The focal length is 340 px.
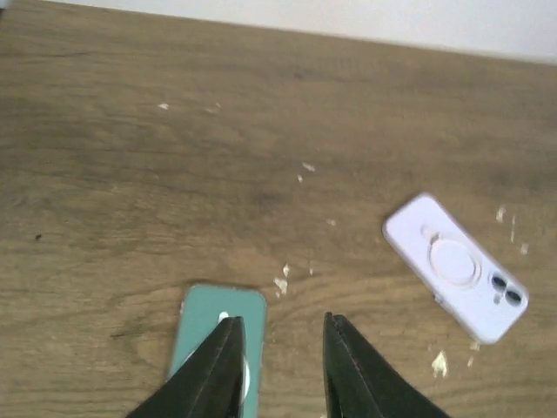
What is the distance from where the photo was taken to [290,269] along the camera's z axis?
0.33 m

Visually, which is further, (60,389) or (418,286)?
(418,286)

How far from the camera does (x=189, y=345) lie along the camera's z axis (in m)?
0.28

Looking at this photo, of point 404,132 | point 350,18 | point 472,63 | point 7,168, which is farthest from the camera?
point 472,63

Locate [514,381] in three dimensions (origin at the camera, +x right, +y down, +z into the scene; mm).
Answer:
(218, 159, 316)

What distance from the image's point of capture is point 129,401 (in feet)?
0.87

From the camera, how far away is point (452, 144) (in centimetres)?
43.8

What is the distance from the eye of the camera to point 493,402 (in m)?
0.30

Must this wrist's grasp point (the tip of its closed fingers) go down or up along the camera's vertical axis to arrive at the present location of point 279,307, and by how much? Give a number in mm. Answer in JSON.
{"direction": "down", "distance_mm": 54}

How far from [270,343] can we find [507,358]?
9.07 inches

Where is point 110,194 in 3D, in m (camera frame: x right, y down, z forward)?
(-0.173, -0.017, 0.341)

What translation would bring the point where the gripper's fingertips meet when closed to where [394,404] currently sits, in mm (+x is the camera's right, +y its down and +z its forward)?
(17, -5, -43)

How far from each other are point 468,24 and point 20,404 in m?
0.68

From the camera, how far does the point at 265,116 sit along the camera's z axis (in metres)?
0.41

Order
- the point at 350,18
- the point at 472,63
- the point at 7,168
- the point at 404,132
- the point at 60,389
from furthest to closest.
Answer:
the point at 472,63 > the point at 350,18 > the point at 404,132 > the point at 7,168 > the point at 60,389

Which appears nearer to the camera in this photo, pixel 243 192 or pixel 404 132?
pixel 243 192

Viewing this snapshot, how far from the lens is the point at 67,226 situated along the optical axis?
32.0 centimetres

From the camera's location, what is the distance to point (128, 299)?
0.30 meters

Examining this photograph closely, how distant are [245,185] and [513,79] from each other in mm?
454

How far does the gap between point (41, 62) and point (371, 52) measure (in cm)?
43.2

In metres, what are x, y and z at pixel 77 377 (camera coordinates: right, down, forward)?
(-0.163, 0.132, 0.268)

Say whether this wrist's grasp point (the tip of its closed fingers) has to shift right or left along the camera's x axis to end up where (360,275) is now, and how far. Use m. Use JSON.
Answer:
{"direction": "right", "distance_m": 0.078}

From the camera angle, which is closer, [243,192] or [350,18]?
[243,192]

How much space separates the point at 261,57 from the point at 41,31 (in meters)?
0.28

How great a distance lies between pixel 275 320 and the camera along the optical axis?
31.0cm

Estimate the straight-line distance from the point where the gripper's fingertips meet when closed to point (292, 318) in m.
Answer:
0.23

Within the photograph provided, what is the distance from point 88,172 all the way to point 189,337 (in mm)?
200
